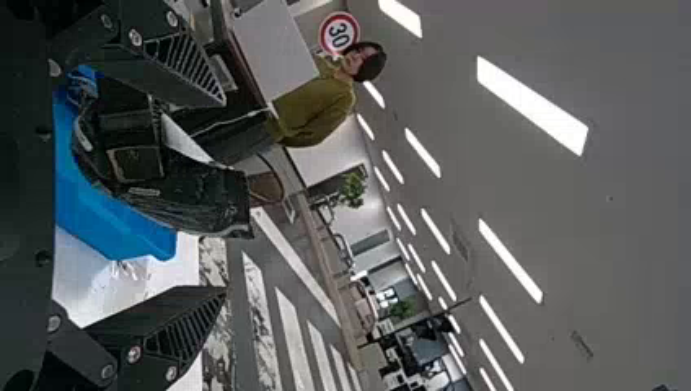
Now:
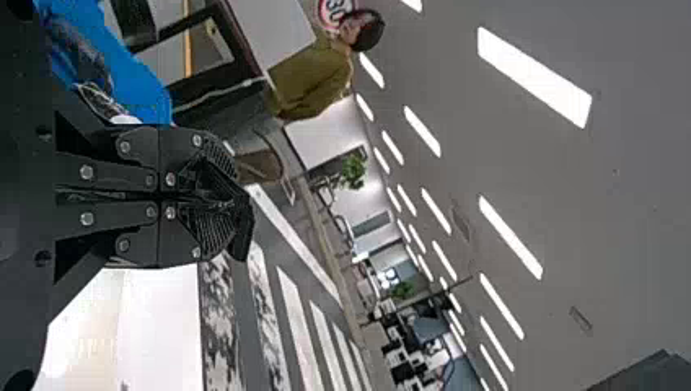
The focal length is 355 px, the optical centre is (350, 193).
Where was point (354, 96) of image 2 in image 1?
[355, 116]
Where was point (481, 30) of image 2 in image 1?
[480, 59]
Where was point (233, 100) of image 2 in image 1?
[239, 128]
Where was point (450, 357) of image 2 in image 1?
[449, 380]
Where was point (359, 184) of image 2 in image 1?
[358, 203]
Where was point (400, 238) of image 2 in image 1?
[399, 256]
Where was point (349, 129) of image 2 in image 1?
[350, 147]
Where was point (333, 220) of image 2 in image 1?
[332, 238]
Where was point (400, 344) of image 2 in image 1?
[398, 366]
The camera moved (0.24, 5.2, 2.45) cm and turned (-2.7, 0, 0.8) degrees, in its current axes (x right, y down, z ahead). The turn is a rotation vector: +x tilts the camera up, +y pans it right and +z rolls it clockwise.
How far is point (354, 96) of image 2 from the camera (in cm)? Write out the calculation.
Match in image 1: (355, 116)
Lens distortion: small
Corrected for the turn = (355, 116) rotated by (2.7, 0, -0.8) degrees = (354, 98)
Parallax in y = 98 - 96 = 2 px, too small to triangulate
Depth by eye ≈ 827.6 cm
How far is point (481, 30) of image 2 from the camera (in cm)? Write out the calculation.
Match in image 1: (480, 59)
Lens distortion: small
Corrected for the turn = (480, 59) rotated by (2.7, 0, -0.8) degrees = (480, 38)
Parallax in y = 38 - 30 = 8 px, too small to triangulate
Depth by eye ≈ 304.7 cm
